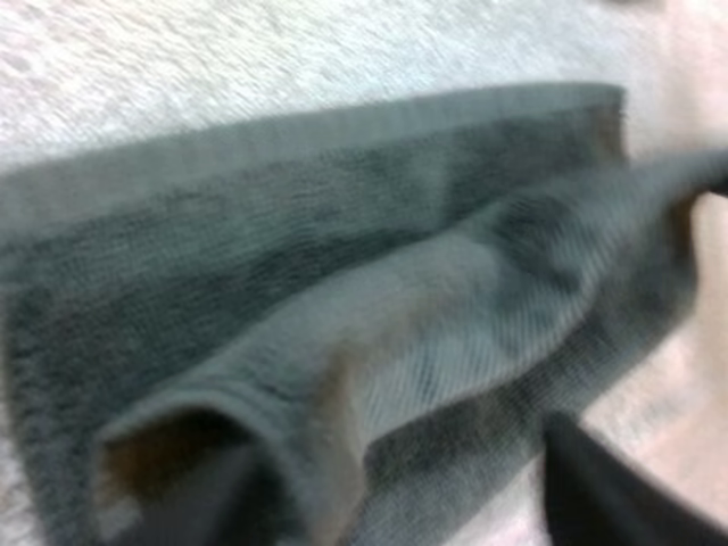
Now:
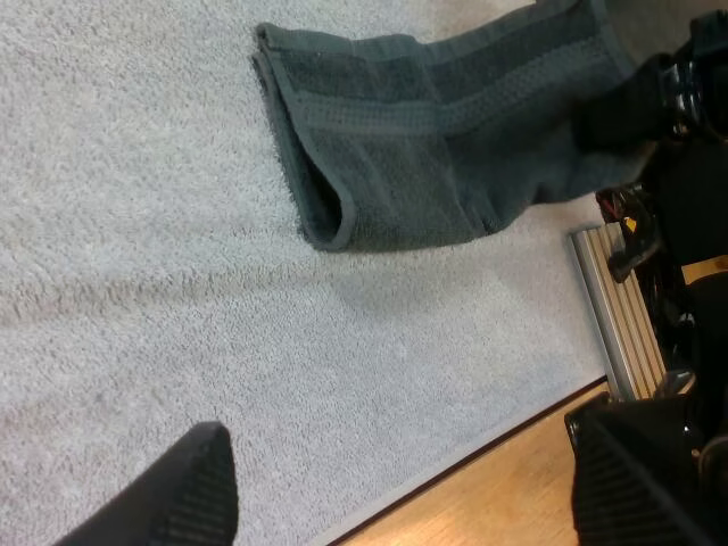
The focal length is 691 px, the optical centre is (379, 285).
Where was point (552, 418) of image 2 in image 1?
out of view
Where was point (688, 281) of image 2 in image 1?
out of view
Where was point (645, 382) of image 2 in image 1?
out of view
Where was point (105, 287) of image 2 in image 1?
out of view
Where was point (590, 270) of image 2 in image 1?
out of view
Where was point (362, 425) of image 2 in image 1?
out of view
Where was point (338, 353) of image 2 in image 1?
out of view
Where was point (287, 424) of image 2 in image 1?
out of view
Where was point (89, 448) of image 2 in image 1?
out of view
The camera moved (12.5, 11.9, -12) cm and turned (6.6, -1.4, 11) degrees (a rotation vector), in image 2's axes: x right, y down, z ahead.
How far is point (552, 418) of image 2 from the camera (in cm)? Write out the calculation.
In image 1: out of view, so can't triangulate
Depth ≈ 51.2 cm
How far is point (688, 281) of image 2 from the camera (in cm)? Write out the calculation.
In image 1: out of view, so can't triangulate
Depth ≈ 137.5 cm
